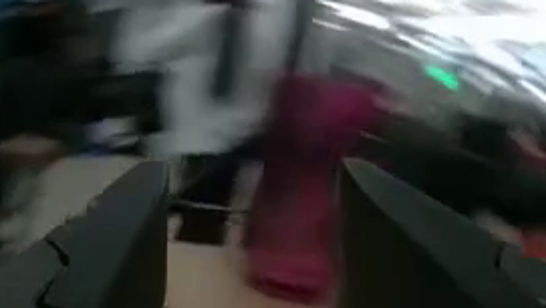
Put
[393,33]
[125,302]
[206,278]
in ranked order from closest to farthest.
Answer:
[125,302] → [206,278] → [393,33]

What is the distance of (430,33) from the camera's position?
4.19 metres

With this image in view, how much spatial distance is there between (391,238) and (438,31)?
4.30 metres

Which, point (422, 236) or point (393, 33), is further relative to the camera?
point (393, 33)

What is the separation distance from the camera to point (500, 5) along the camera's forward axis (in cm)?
412.4

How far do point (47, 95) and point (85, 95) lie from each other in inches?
1.40

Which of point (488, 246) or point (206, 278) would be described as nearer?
point (488, 246)

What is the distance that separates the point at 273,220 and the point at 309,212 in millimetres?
29

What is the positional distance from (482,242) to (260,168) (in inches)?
16.65

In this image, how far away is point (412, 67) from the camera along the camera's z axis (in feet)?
14.09

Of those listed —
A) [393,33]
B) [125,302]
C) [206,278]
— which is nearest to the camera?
[125,302]

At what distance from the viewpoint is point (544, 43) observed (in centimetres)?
425.0

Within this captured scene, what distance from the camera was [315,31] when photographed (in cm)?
412.4

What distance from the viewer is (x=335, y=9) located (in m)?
4.08

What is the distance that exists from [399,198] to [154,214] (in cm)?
3.3

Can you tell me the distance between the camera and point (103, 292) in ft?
0.21

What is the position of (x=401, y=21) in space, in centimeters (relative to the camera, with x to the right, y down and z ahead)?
(80.4, -84.2, 414.8)

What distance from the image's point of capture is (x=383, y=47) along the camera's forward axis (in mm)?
4217

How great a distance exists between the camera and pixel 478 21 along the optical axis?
4171 millimetres

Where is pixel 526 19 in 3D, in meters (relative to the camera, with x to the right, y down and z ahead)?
(1.574, -0.850, 4.174)

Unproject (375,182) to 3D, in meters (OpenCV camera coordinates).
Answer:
(0.015, 0.004, 0.098)

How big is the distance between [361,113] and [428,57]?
396.4 cm
